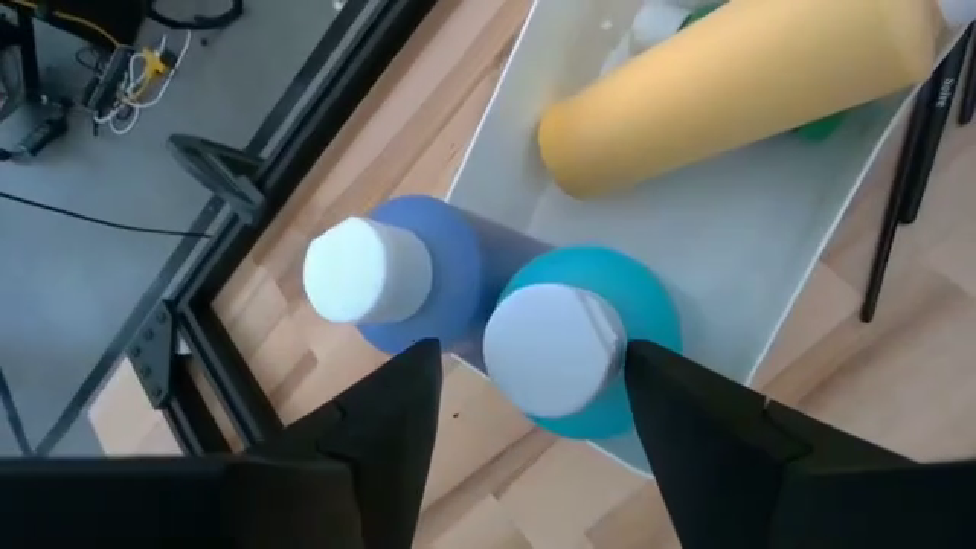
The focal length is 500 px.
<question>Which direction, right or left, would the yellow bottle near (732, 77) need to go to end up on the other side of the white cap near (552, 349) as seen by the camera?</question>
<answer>left</answer>
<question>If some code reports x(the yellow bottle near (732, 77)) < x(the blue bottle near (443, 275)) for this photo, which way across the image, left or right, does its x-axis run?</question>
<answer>left</answer>
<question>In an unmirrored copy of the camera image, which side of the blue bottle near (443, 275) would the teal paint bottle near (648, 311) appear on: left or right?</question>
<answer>right</answer>
